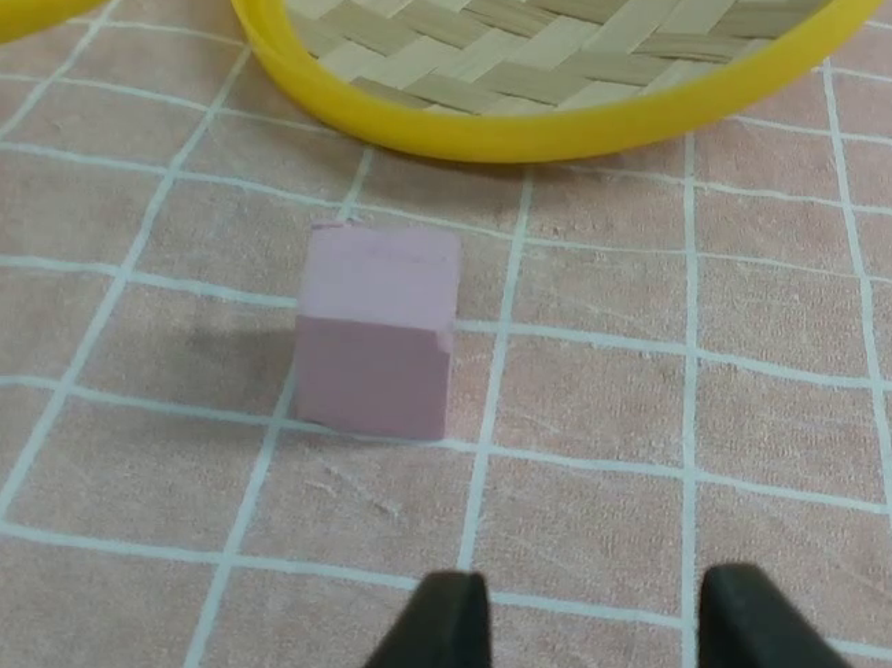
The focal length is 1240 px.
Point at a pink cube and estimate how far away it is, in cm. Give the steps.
Position in the image: (379, 273)
Edge pixels: (365, 432), (384, 229)
Apparent span = sqrt((384 - 365)^2 + (432 - 229)^2) = 204 px
True span: about 4.7 cm
Depth = focal length * true span / apparent span = 1240 * 4.7 / 204 = 28.6 cm
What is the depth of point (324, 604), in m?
0.253
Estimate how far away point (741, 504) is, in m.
0.284
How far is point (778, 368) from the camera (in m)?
0.319
